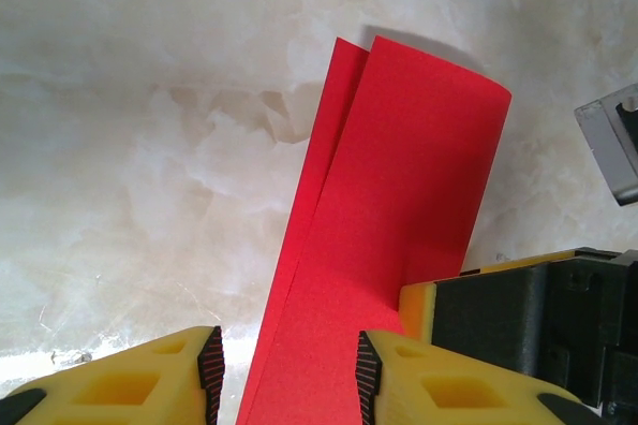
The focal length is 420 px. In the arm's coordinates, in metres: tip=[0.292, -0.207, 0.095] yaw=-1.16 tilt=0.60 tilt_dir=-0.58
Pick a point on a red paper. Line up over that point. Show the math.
Red paper: at (391, 225)
Spot straight below the gripper: (186, 256)
Offset right in the image ≈ 0.100 m
Offset up in the image ≈ 0.004 m
Image right, in the arm's axes = (cos(yaw), sin(yaw)) = (cos(-1.16), sin(-1.16)) = (0.399, -0.917)
Image up, in the arm's axes = (-sin(yaw), cos(yaw)) = (0.917, 0.399)
Move = offset right · image right + offset up · image up = 0.100 · (0.399, -0.917) + 0.004 · (0.917, 0.399) = (0.044, -0.090) m
Goal = tip + move = (0.292, -0.207) + (0.044, -0.090) = (0.336, -0.297) m
Length of the move = √(0.044² + (-0.090)²) = 0.100 m
Lined up already (within 0.02 m)? 0.100 ≥ 0.02, so no
